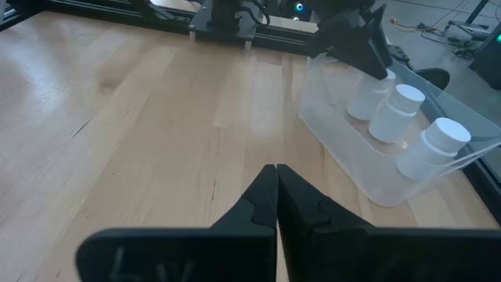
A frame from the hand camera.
the white cap at (405, 99), width

It's about 3cm across.

